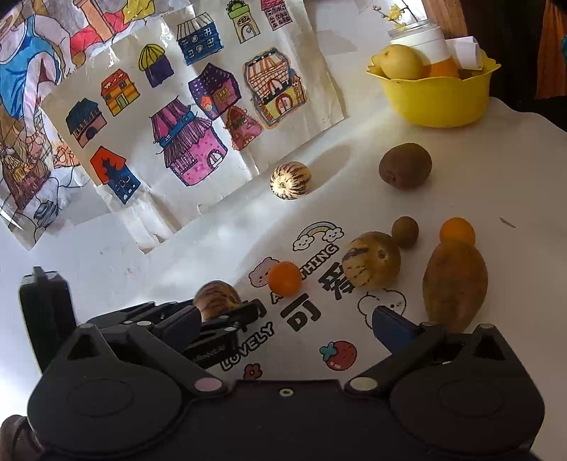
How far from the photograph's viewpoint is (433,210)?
248mm

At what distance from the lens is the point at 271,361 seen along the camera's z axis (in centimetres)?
22.0

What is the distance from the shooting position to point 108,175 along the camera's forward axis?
270 mm

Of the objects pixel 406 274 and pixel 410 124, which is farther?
pixel 410 124

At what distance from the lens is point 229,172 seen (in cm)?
34.6

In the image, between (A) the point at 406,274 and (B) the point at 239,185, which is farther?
(B) the point at 239,185

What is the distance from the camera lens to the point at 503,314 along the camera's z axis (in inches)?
6.06

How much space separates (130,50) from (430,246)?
0.385 metres

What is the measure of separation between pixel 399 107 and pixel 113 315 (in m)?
0.448

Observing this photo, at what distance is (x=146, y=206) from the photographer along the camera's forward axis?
1.028ft

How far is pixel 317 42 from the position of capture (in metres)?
0.313

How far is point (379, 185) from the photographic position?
0.997 ft

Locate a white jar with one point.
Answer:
(421,38)

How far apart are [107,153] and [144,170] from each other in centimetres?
5.6

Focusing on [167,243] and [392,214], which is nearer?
[392,214]

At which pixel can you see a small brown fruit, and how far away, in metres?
[404, 231], 0.226 metres

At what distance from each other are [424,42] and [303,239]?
0.314 meters

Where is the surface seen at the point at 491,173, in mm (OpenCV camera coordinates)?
(245, -85, 238)

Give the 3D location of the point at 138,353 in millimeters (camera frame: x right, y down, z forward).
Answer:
(-47, 34, 70)
